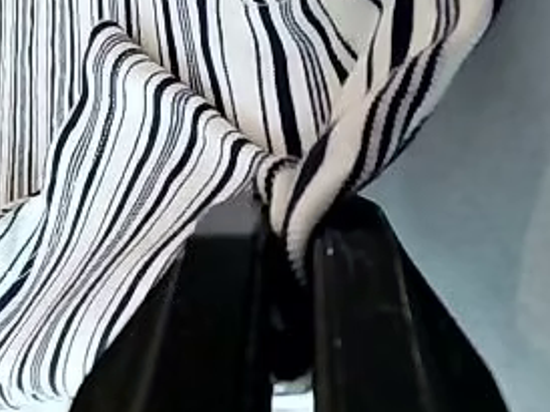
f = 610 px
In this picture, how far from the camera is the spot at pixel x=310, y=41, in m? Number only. 0.112
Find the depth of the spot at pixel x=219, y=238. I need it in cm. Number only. 7.5
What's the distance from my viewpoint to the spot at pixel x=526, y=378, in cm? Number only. 8.6
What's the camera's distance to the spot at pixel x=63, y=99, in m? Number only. 0.196
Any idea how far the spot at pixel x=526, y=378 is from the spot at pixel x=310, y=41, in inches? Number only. 2.7
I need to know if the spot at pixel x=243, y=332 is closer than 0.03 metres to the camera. no
